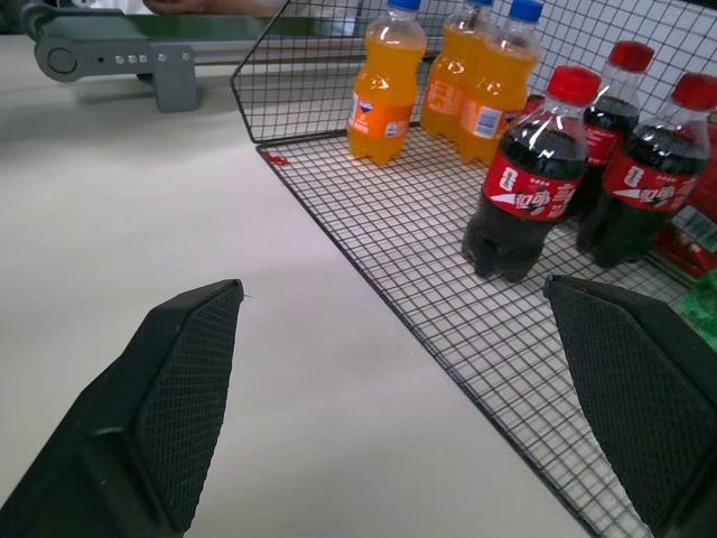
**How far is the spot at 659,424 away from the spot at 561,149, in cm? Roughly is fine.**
26 centimeters

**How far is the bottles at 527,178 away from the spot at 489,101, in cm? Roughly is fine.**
19 centimeters

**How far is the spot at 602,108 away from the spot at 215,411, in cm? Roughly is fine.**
40 centimeters

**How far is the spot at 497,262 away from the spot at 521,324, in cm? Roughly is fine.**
5 centimeters

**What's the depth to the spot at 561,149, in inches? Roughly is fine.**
11 inches

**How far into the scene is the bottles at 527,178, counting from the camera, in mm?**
299 millimeters

